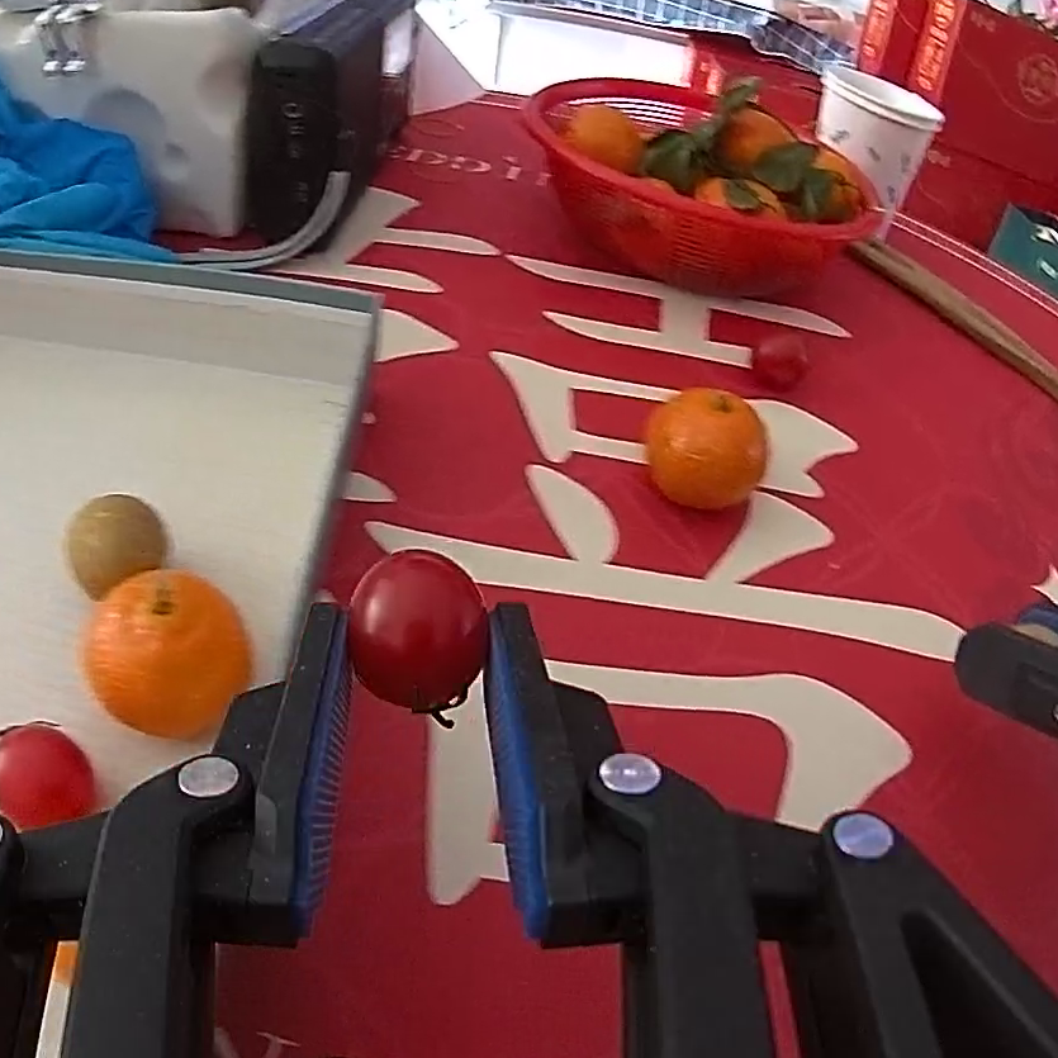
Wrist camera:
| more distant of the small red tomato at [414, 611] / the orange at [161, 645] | the orange |
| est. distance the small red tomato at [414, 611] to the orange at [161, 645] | 6.0 cm |
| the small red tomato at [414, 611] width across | 2.0 cm |
